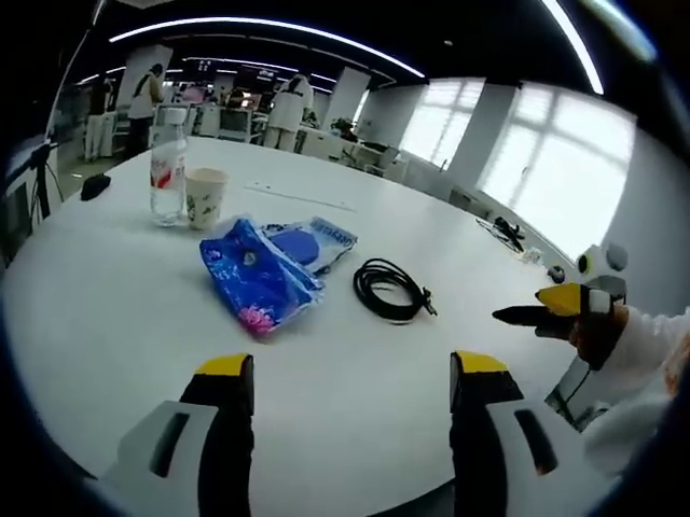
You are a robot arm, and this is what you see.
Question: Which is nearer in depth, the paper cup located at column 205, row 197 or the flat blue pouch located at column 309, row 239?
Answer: the paper cup

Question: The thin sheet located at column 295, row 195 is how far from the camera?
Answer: 52.9 cm

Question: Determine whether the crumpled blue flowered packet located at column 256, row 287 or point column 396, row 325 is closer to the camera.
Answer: the crumpled blue flowered packet located at column 256, row 287

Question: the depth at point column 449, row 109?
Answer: 310.8 cm

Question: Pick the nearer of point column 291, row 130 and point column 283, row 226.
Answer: point column 283, row 226

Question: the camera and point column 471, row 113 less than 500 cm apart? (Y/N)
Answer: Y

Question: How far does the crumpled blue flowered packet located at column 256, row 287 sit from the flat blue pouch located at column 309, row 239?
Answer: 15.3 cm

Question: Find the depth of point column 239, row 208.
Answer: 38.6 cm

